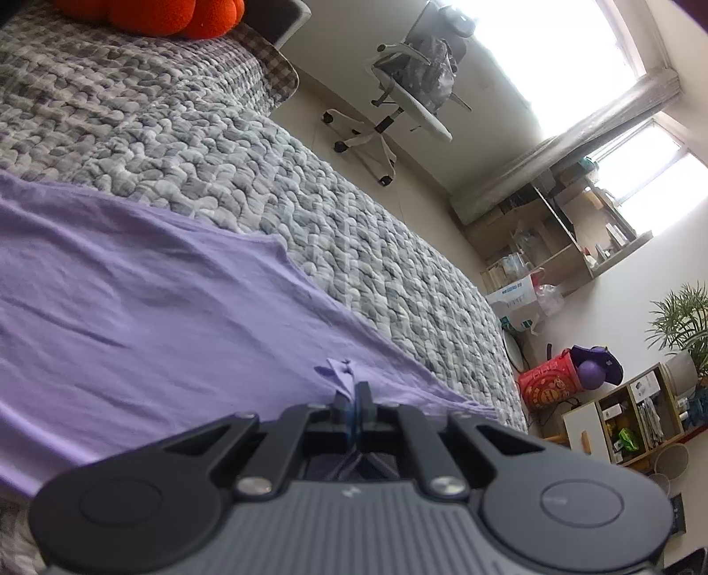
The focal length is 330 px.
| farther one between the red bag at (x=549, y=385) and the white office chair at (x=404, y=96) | red bag |
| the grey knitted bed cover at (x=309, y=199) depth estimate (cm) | 31.0 |
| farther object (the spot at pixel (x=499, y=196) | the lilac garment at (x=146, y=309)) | spot at pixel (x=499, y=196) |
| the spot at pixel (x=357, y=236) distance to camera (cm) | 33.5 |
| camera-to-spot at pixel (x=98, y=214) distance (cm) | 13.4 |
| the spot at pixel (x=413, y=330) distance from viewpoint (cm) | 32.3 |
